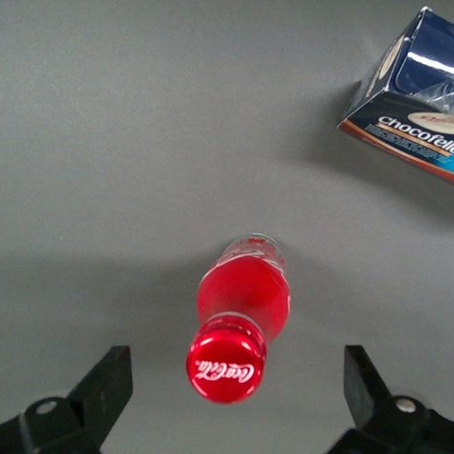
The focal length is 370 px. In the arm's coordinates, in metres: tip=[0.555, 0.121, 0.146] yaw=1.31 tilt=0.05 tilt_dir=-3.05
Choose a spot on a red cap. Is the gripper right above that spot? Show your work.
Red cap: pixel (226, 357)
Going straight down, the gripper lands at: (234, 352)
Gap right in the picture ≈ 0.000 m
Gap up in the picture ≈ 0.010 m
Picture right, in the arm's axes = (cos(yaw), sin(yaw)) = (cos(1.31), sin(1.31)) = (0.258, 0.966)
Picture up, in the arm's axes = (-sin(yaw), cos(yaw)) = (-0.966, 0.258)
Move = gap right * picture right + gap up * picture up = 0.000 * (0.258, 0.966) + 0.010 * (-0.966, 0.258) = (-0.010, 0.003) m
Goal = tip + move = (0.555, 0.121) + (-0.010, 0.003) = (0.545, 0.124) m
Length of the move = sqrt((-0.010)^2 + 0.003^2) = 0.010 m
Lined up (within 0.02 m)? 0.010 < 0.02, so yes
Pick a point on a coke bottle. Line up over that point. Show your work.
Coke bottle: pixel (243, 302)
Going straight down, the gripper lands at: (234, 352)
Gap right in the picture ≈ 0.004 m
Gap up in the picture ≈ 0.018 m
Picture right, in the arm's axes = (cos(yaw), sin(yaw)) = (cos(1.31), sin(1.31)) = (0.258, 0.966)
Picture up, in the arm's axes = (-sin(yaw), cos(yaw)) = (-0.966, 0.258)
Move = gap right * picture right + gap up * picture up = 0.004 * (0.258, 0.966) + 0.018 * (-0.966, 0.258) = (-0.016, 0.009) m
Goal = tip + move = (0.555, 0.121) + (-0.016, 0.009) = (0.539, 0.130) m
Length of the move = sqrt((-0.016)^2 + 0.009^2) = 0.018 m
Lined up to begin with (within 0.02 m)? 0.018 < 0.02, so yes
